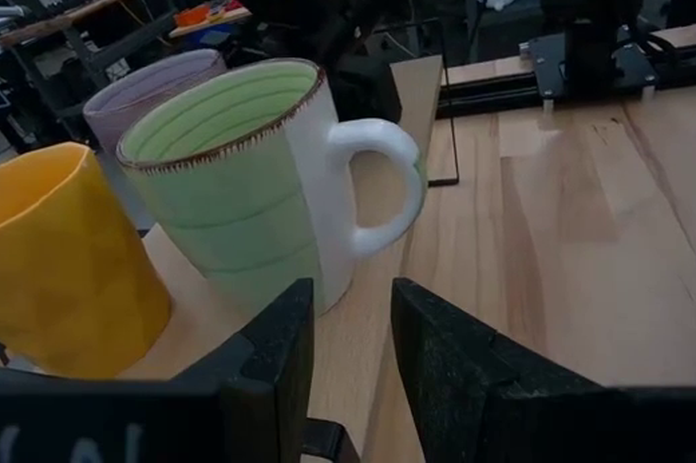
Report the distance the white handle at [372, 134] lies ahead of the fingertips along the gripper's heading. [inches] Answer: 2.5 in
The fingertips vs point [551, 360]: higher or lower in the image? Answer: higher
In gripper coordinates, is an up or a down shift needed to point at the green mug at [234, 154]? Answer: up
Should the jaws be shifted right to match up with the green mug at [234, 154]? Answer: no
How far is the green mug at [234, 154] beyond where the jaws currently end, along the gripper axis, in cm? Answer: 4.2 cm
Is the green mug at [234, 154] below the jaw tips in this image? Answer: no
